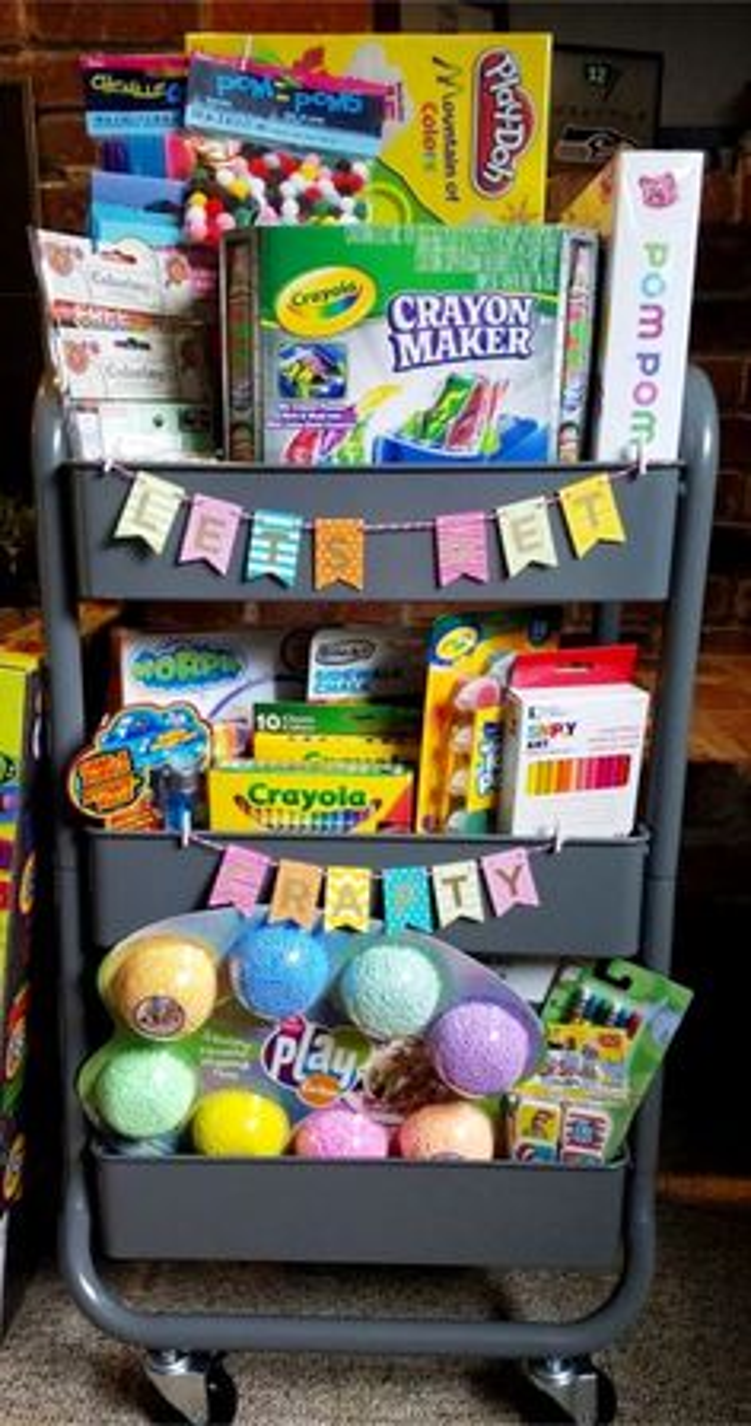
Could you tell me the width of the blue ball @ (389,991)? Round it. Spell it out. seven centimetres
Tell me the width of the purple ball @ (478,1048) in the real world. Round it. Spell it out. seven centimetres
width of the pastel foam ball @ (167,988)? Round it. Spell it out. seven centimetres
